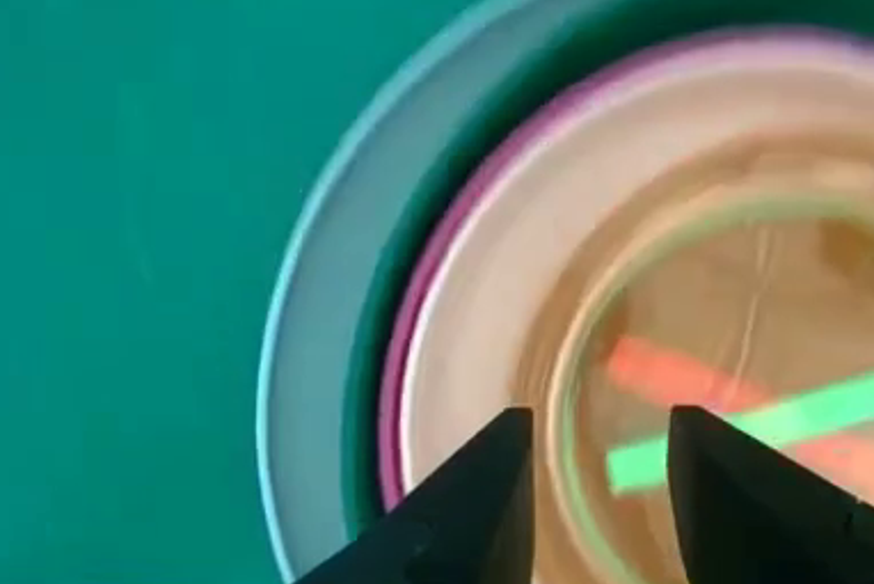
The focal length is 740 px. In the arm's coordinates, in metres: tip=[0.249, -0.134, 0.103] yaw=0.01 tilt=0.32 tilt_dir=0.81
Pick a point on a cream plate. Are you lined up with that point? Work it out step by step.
Cream plate: pixel (474, 335)
Spot straight below the gripper: (503, 361)
Gap right in the image ≈ -0.007 m
Gap up in the image ≈ 0.006 m
Image right, in the arm's axes = (cos(yaw), sin(yaw)) = (cos(0.01), sin(0.01)) = (1.000, 0.010)
Image up, in the arm's axes = (-sin(yaw), cos(yaw)) = (-0.010, 1.000)
Move = gap right × image right + gap up × image up = -0.007 × (1.000, 0.010) + 0.006 × (-0.010, 1.000) = (-0.007, 0.006) m
New position = tip + move = (0.249, -0.134) + (-0.007, 0.006) = (0.242, -0.128) m
Distance to move = √((-0.007)² + 0.006²) = 0.009 m
Lined up (within 0.02 m)? 0.009 < 0.02, so yes
